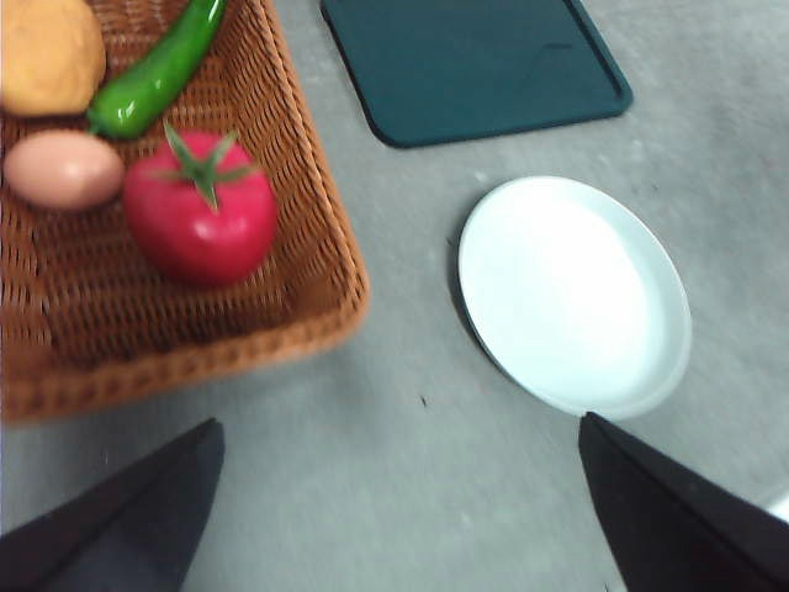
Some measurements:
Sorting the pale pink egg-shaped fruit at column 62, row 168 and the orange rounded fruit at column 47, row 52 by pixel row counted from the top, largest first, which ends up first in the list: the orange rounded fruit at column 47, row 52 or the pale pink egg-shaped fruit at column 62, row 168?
The pale pink egg-shaped fruit.
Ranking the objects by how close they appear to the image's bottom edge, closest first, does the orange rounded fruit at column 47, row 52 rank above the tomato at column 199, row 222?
No.
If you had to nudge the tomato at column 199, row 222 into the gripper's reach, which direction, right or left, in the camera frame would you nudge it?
Right.
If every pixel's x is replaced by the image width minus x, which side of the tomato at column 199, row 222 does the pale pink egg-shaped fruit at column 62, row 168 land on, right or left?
Right.
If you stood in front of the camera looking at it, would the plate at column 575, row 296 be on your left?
Yes.
